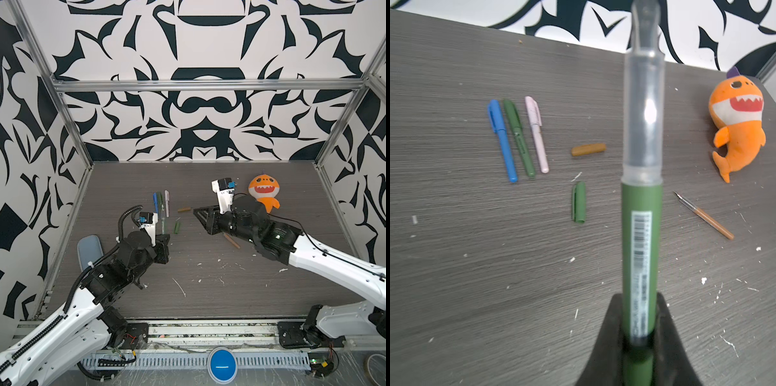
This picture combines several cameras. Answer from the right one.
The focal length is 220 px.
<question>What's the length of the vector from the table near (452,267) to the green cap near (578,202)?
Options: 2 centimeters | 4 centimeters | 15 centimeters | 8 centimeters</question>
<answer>15 centimeters</answer>
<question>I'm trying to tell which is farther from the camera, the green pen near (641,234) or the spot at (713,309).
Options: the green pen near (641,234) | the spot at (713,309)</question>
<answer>the spot at (713,309)</answer>
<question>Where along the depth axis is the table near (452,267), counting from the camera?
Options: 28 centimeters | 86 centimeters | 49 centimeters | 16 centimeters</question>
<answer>28 centimeters</answer>
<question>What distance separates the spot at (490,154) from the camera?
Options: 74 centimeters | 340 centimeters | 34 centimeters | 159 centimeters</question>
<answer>34 centimeters</answer>
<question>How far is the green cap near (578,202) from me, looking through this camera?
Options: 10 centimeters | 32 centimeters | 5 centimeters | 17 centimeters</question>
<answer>32 centimeters</answer>
